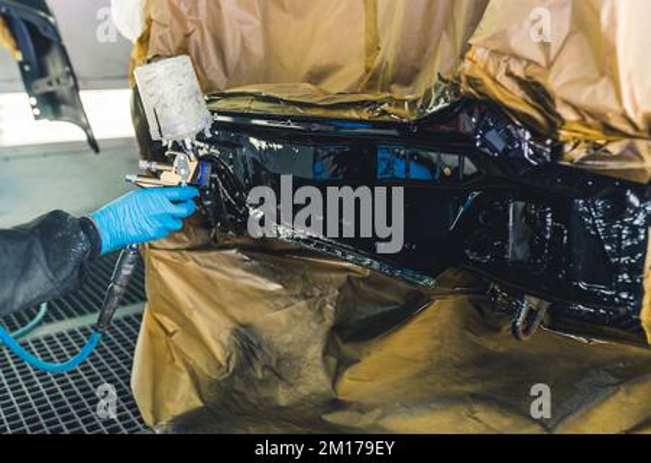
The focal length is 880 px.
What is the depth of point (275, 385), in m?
1.182
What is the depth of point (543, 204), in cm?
92.1
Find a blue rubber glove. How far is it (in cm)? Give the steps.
Location: (143, 216)
Edges: (100, 232), (198, 193)
Size in pixels = √((198 − 100)² + (232 − 193)²) = 105 px
Physical size ≈ 13.1 cm
Distance from the camera = focal length × physical size ÷ size in pixels = 880 × 13.1 ÷ 105 = 109.8 cm
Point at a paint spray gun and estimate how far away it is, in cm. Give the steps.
Location: (171, 129)
Edges: (101, 332), (188, 57)
Size in pixels = √((188 − 101)² + (332 − 57)²) = 288 px
Physical size ≈ 33.5 cm
Distance from the camera = focal length × physical size ÷ size in pixels = 880 × 33.5 ÷ 288 = 102.4 cm
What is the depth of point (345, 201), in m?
1.036
